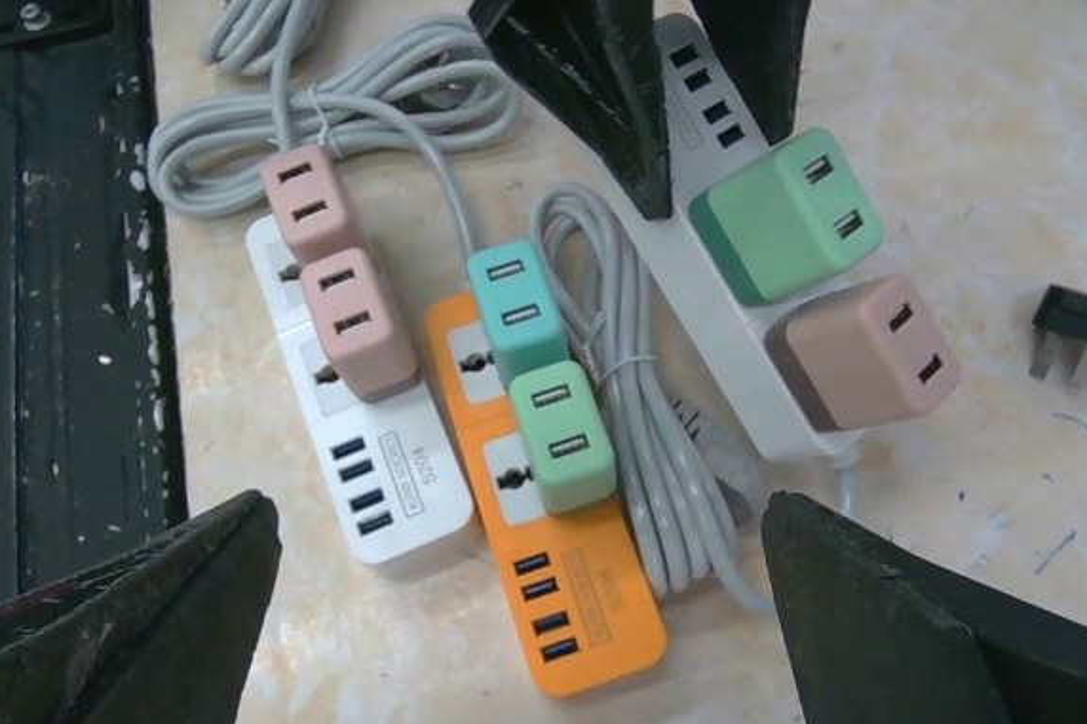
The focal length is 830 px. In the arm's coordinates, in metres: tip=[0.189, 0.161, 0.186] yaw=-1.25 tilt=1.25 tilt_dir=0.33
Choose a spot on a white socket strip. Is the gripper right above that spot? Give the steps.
White socket strip: pixel (386, 453)
Spot straight below the gripper: (546, 616)
Offset right in the image ≈ -0.060 m
Offset up in the image ≈ 0.060 m
Image right, in the arm's axes = (cos(yaw), sin(yaw)) = (cos(-1.25), sin(-1.25)) = (0.315, -0.949)
Image up, in the arm's axes = (-sin(yaw), cos(yaw)) = (0.949, 0.315)
Move = offset right × image right + offset up × image up = -0.060 × (0.315, -0.949) + 0.060 × (0.949, 0.315) = (0.038, 0.076) m
Goal = tip + move = (0.189, 0.161) + (0.038, 0.076) = (0.227, 0.237) m
Distance to move = √(0.038² + 0.076²) = 0.085 m
Lined up (within 0.02 m)? 0.085 ≥ 0.02, so no
